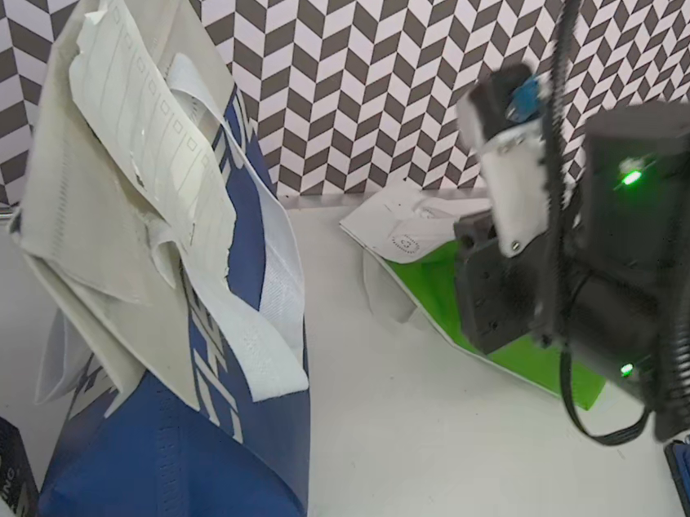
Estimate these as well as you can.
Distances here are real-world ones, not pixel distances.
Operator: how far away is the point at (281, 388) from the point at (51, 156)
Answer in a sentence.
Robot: That's roughly 13.8 centimeters.
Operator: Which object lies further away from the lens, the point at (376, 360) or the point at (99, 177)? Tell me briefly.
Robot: Looks like the point at (376, 360).
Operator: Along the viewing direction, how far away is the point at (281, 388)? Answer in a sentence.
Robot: The camera is 26.0 centimeters from the point at (281, 388).
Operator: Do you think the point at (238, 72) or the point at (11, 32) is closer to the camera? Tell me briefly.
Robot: Closer: the point at (11, 32)
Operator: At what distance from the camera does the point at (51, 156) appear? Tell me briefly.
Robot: 16.2 centimeters or so.
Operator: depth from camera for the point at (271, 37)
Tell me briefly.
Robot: Around 47.2 centimeters.
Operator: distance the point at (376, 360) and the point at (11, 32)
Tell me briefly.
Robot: About 35.4 centimeters.
